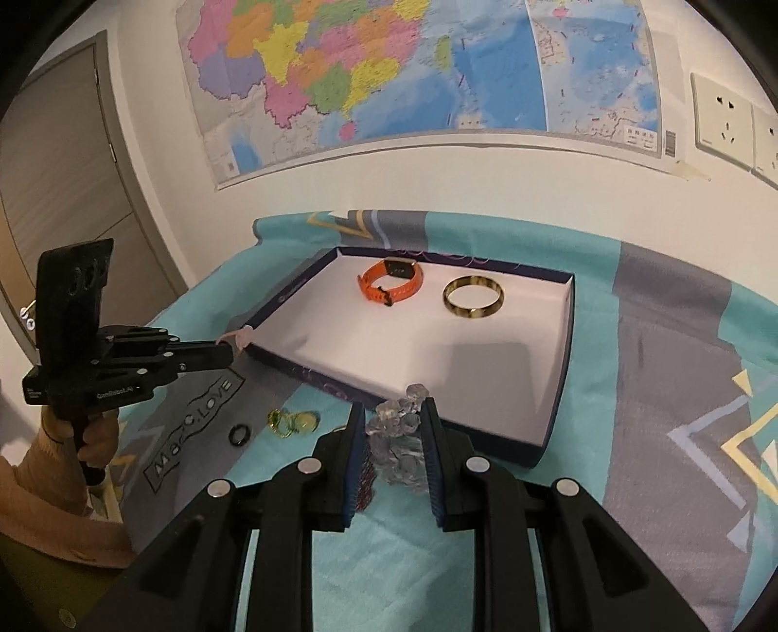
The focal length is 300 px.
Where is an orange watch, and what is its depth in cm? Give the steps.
Location: (401, 268)
Opposite edges: (364, 294), (419, 267)
Apparent size = √((419 - 364)² + (294 - 267)²) = 61 px
True size ≈ 6.7 cm
Distance = focal length · true size / apparent size = 300 · 6.7 / 61 = 33.0 cm
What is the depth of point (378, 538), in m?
0.149
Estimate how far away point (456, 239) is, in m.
0.367
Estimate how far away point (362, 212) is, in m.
0.437
